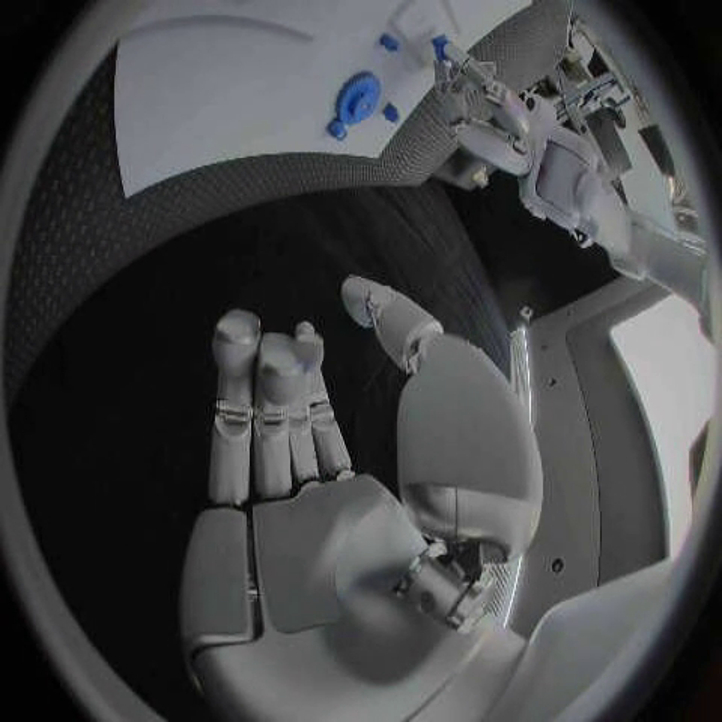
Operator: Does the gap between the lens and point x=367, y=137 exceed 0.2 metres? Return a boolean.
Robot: True
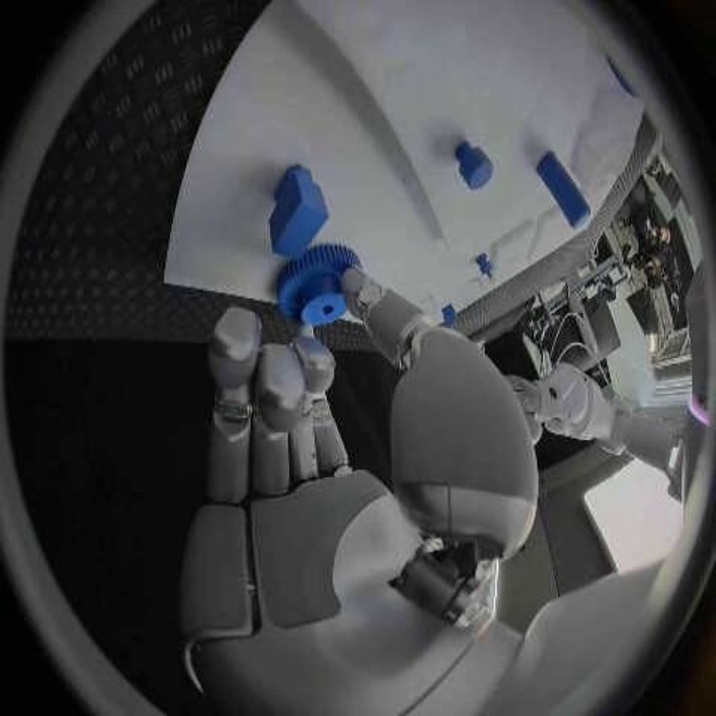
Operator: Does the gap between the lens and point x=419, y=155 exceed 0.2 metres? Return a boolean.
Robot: False
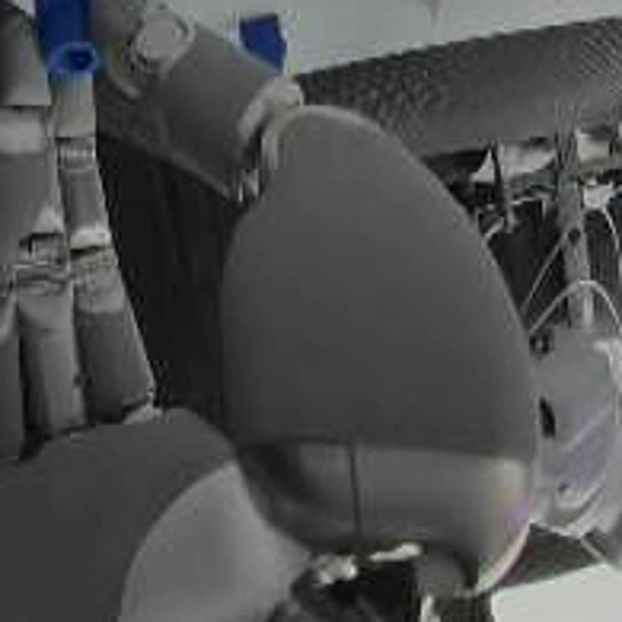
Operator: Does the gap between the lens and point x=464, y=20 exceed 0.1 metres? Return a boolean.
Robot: True
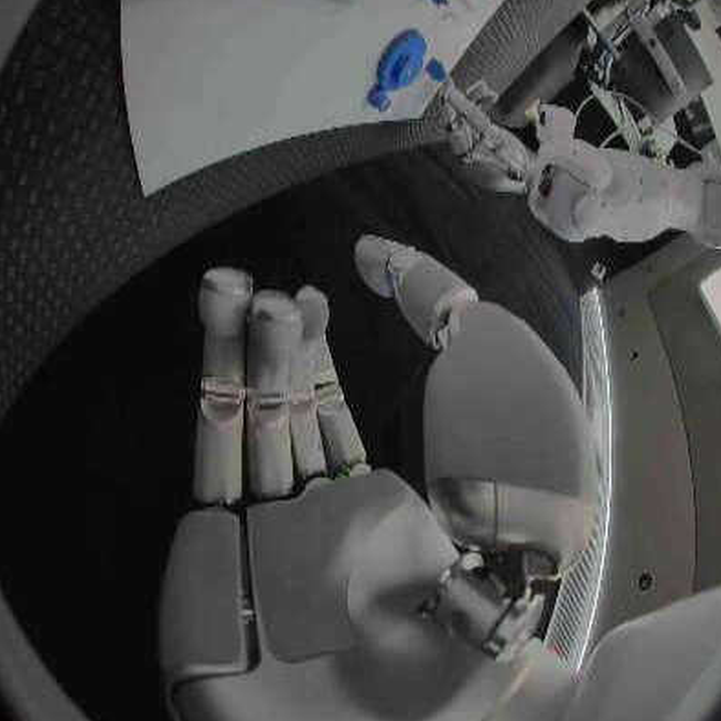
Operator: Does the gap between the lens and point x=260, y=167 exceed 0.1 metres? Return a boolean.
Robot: True
